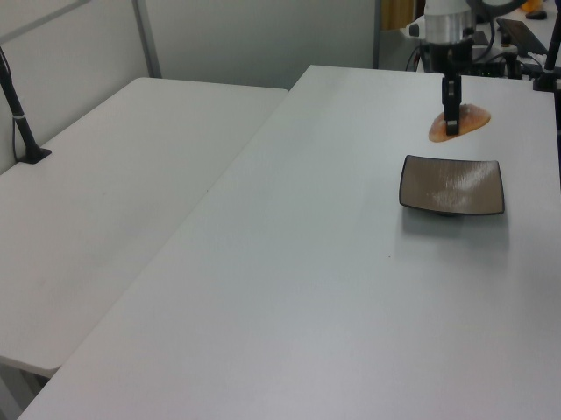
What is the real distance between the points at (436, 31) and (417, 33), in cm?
6.2
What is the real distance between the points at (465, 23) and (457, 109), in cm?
15.1
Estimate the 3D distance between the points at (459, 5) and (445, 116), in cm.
19.6
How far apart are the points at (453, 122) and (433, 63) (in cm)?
11.9
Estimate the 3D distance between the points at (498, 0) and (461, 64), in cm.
17.0
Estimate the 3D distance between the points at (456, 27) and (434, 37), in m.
0.040
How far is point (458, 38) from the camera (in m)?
0.931
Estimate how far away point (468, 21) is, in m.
0.923
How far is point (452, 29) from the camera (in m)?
0.924
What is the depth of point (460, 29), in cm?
92.4
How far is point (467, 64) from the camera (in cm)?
96.5
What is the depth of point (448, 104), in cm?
97.8
